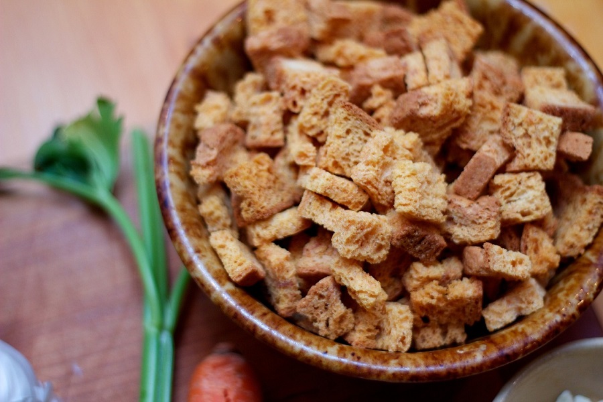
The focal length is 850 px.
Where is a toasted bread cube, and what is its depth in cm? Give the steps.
Location: (433, 110)
Endpoints: (396, 127), (471, 93)
Size in pixels = √((471 − 396)² + (127 − 93)²) = 82 px
Real size ≈ 2.5 cm
Depth = focal length × real size ÷ size in pixels = 850 × 2.5 ÷ 82 = 25.9 cm
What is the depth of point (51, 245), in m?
0.308
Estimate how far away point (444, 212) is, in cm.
25.3
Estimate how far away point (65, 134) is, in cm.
30.8
